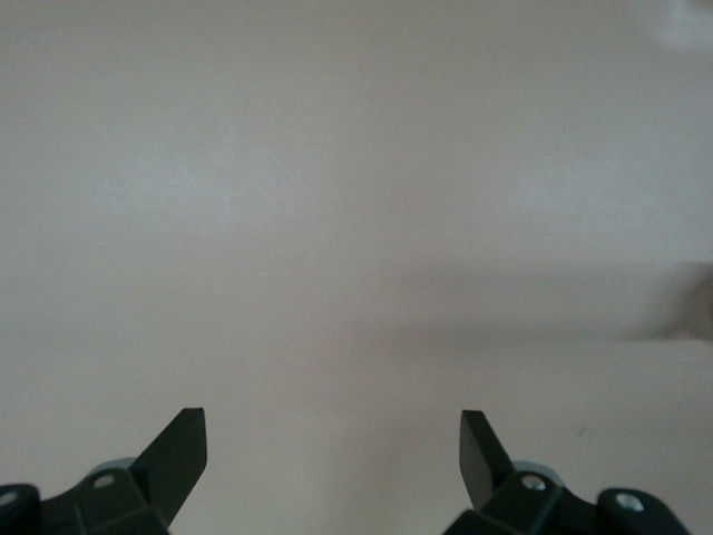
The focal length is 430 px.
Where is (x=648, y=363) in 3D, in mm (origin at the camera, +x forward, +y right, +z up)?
(658, 445, -141)

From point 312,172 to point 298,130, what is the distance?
5.9 cm

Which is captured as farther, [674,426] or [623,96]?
[674,426]

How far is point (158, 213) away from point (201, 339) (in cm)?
18.9

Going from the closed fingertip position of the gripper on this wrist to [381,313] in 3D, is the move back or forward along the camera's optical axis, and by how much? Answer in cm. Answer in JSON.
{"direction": "forward", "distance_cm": 46.8}

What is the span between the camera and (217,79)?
585mm

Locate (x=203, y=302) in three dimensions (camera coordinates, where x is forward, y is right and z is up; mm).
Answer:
(620, -225, -44)

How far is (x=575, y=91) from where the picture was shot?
1.988 feet

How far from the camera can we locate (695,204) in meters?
0.632

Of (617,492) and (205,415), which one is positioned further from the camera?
(205,415)

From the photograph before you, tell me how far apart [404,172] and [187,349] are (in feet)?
1.326

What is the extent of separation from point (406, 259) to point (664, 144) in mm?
410

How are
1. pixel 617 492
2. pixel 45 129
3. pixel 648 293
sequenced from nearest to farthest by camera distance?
1. pixel 617 492
2. pixel 45 129
3. pixel 648 293

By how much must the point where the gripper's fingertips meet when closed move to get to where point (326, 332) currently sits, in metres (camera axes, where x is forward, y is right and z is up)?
(0.468, -0.038, -0.026)

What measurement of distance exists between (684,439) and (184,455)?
810mm

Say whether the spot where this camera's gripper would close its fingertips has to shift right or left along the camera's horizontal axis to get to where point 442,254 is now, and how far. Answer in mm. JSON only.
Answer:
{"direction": "right", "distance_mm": 130}

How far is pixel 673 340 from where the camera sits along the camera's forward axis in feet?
2.151

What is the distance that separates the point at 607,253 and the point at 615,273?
0.033 m

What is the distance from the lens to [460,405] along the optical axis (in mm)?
654

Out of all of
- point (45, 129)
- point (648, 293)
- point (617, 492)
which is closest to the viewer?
point (617, 492)

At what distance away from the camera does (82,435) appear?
63.6 centimetres

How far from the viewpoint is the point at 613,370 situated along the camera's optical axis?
657mm

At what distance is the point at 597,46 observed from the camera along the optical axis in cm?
60.0

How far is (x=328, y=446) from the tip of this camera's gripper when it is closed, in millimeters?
530

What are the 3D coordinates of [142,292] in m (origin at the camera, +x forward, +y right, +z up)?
(0.615, -0.312, -0.029)

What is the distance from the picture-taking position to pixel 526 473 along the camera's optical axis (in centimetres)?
10.8

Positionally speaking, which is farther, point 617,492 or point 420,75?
point 420,75
